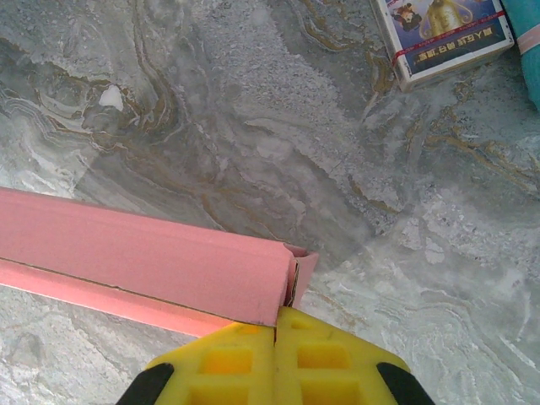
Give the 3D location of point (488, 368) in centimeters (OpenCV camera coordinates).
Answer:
(13.6, 10.3, 20.4)

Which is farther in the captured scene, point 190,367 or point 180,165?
point 180,165

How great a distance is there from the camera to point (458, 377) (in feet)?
0.68

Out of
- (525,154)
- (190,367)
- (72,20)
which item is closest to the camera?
(190,367)

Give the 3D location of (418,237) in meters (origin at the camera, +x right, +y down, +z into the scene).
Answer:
(0.094, 0.022, 0.211)

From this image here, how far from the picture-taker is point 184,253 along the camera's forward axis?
0.300ft

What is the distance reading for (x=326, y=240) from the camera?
22.2 cm

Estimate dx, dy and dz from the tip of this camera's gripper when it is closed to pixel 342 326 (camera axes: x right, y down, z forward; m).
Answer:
(0.047, 0.048, 0.128)

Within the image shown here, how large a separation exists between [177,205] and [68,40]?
0.16 m

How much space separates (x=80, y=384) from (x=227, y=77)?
0.875 feet

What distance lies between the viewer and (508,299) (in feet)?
0.66

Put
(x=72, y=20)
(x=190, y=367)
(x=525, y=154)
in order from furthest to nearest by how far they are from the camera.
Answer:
(x=72, y=20), (x=525, y=154), (x=190, y=367)

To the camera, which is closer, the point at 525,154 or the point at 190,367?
the point at 190,367

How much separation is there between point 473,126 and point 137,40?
24.4 cm

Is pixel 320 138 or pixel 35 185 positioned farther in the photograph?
pixel 35 185

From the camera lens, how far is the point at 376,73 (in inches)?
8.43

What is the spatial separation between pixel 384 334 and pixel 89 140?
26.0cm

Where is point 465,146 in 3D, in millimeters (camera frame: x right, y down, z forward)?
(121, -35, 204)

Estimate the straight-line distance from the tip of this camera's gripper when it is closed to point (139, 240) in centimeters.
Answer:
4.6

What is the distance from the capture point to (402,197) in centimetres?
21.2

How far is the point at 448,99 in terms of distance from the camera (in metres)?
0.21

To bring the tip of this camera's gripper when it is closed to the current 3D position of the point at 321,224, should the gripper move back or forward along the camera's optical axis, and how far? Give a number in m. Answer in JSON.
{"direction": "forward", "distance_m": 0.130}

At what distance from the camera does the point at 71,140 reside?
0.854 feet

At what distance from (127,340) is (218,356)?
0.22 meters

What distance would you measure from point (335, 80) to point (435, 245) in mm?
126

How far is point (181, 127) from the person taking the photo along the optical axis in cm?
24.2

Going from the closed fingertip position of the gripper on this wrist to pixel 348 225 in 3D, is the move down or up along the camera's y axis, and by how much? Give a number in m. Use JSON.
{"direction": "up", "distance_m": 0.020}
